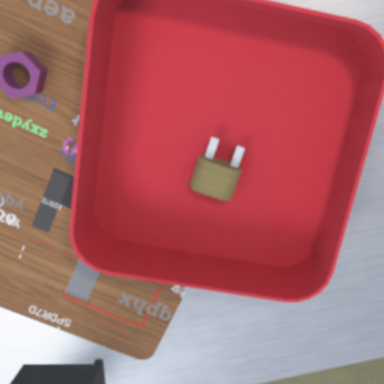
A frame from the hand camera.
Does the charger at 216,173 lie left or right of the jaws? Answer: Left.
remaining end effector advance to the charger at 216,173 (cm)? Answer: Roughly 29.1 centimetres.
